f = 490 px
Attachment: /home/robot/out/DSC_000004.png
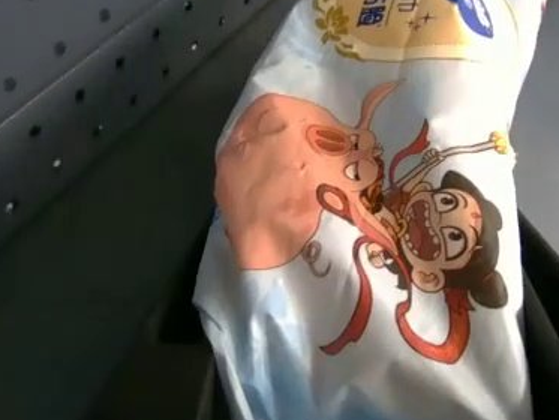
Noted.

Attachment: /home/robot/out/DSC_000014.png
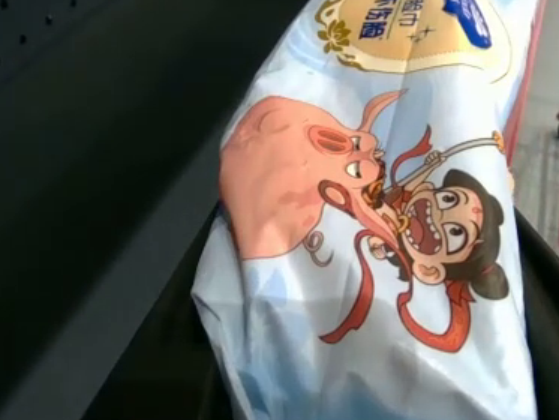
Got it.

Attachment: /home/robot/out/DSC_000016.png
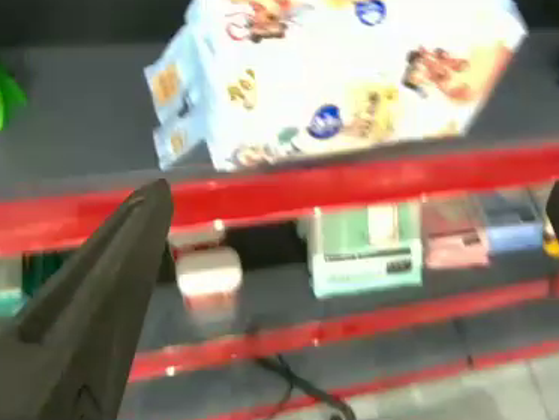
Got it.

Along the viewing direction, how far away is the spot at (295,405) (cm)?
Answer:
103.4 cm from the camera.
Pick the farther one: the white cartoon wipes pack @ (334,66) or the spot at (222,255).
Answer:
That's the spot at (222,255).
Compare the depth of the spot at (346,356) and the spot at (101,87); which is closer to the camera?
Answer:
The spot at (101,87) is the nearer one.
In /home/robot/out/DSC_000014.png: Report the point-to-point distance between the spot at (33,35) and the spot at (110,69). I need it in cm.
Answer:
Roughly 5.4 cm.
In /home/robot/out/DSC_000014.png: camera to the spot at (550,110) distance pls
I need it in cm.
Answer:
I'd say 163.2 cm.
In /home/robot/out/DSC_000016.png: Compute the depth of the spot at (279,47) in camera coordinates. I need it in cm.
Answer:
It's roughly 26.9 cm from the lens.
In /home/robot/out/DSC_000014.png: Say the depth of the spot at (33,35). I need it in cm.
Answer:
I'd say 35.0 cm.
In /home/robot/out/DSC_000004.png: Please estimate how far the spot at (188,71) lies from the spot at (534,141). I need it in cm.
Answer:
roughly 19.2 cm
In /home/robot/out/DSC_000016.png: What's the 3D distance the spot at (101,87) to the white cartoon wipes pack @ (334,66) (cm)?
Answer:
Roughly 19.5 cm in a straight line.
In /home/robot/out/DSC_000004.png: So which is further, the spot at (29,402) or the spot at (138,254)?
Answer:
It would be the spot at (138,254).
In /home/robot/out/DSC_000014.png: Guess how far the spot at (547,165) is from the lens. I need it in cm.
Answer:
Approximately 146.5 cm.
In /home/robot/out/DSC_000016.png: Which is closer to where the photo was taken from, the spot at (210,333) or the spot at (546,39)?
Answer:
the spot at (546,39)
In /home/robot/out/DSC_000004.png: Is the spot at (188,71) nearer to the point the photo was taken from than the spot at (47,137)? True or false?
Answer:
False.
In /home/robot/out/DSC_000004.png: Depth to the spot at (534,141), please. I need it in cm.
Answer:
About 24.9 cm.
